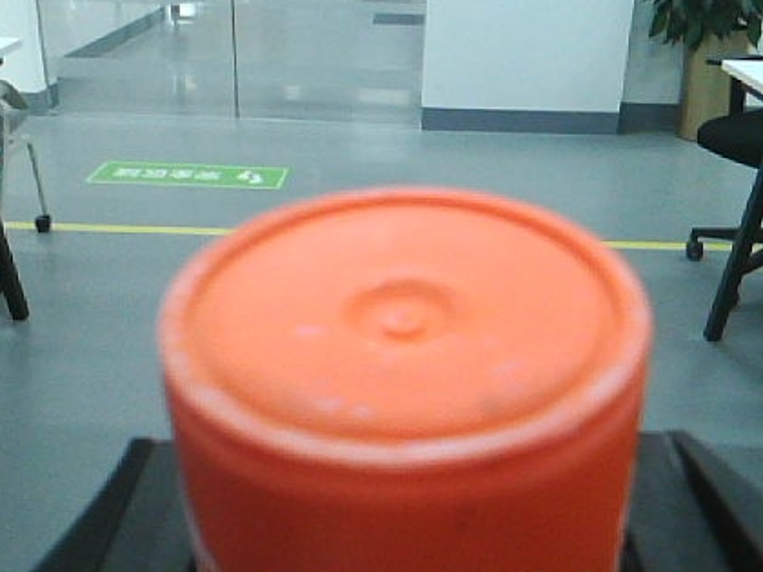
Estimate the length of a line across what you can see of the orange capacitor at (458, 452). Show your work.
Actual size ≈ 3.9 cm
Edge pixels: (177, 452), (636, 452)
Apparent size = 636 − 177 = 459 px
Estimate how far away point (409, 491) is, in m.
0.068
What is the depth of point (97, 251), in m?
2.919
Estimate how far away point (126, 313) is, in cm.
251.6
